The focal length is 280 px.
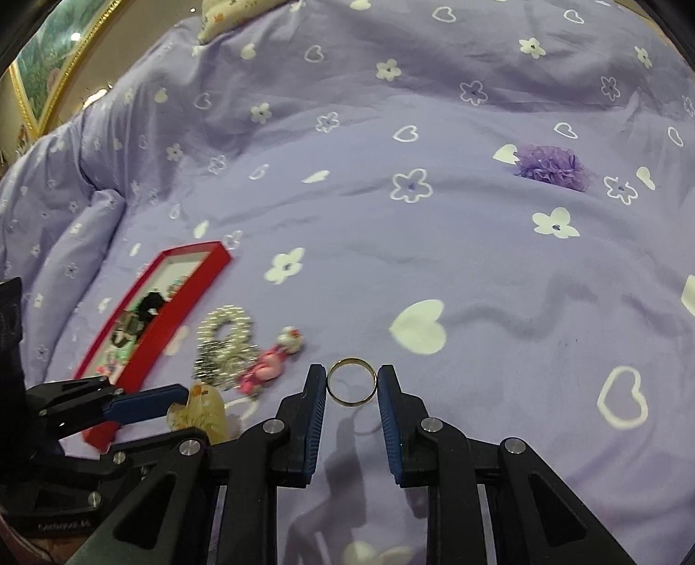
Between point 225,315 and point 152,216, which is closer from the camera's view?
point 225,315

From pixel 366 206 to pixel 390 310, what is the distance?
12.7cm

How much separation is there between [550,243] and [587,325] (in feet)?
0.244

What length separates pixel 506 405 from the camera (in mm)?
115

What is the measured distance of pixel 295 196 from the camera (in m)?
0.340

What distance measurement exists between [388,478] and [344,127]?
1.487 feet

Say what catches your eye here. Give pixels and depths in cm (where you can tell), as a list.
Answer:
- purple flower scrunchie (550,167): 19.4 cm
- thin gold ring (351,381)

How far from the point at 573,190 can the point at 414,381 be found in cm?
21.9

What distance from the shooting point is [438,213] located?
0.232m

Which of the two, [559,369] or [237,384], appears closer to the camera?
[559,369]

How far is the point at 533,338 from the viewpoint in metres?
0.134

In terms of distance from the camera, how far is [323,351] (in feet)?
0.601

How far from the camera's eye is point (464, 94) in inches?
12.94

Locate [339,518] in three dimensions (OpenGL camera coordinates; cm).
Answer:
(-0.4, -11.3, -10.0)

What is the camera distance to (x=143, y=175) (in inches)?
21.97

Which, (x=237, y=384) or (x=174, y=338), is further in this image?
(x=174, y=338)

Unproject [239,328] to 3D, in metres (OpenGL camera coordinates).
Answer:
(-0.088, -0.036, -0.214)

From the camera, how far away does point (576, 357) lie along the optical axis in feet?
0.371
